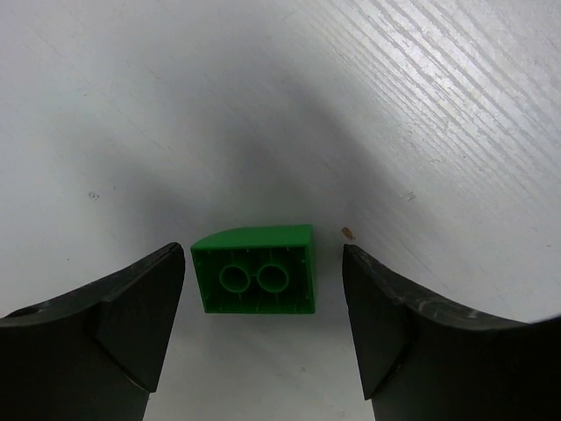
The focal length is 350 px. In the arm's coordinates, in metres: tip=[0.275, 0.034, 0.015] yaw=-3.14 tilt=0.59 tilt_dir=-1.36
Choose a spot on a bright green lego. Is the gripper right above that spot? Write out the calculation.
Bright green lego: pixel (256, 270)
Where the gripper would land: (261, 252)
Gap right in the picture ≈ 0.000 m
Gap up in the picture ≈ -0.004 m
Picture right, in the arm's axes = (cos(yaw), sin(yaw)) = (cos(-3.14), sin(-3.14)) = (-1.000, -0.002)
Picture up, in the arm's axes = (-sin(yaw), cos(yaw)) = (0.002, -1.000)
Move = gap right × picture right + gap up × picture up = 0.000 × (-1.000, -0.002) + (-0.004) × (0.002, -1.000) = (0.000, 0.004) m
Goal = tip + move = (0.275, 0.034) + (0.000, 0.004) = (0.275, 0.038) m
Length of the move = √(0.000² + 0.004²) = 0.004 m
Lined up (within 0.02 m)? 0.004 < 0.02, so yes
